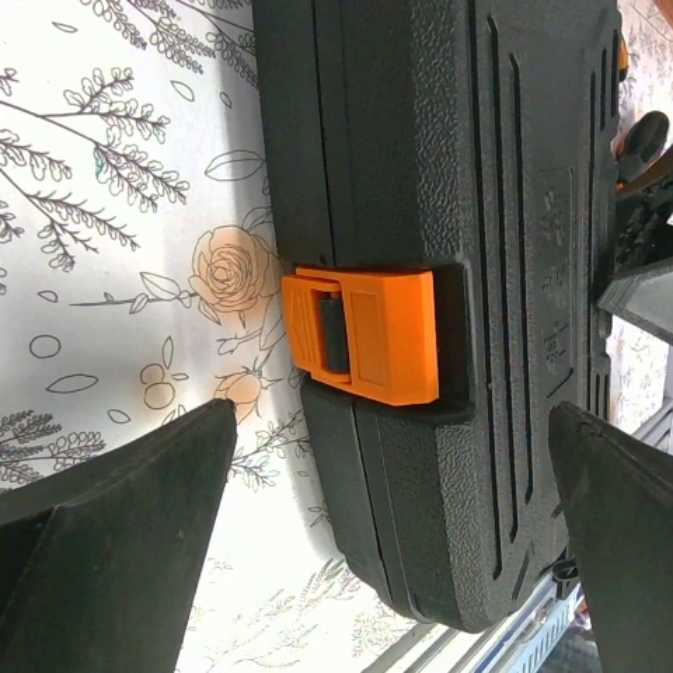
So, is the black tool case at (438, 132) currently left of my fingers?
Options: No | Yes
=> No
Vertical direction only, in the image: which way is the black tool case at (438, 132) from the little orange latch, up or down?
Options: down | up
=> up
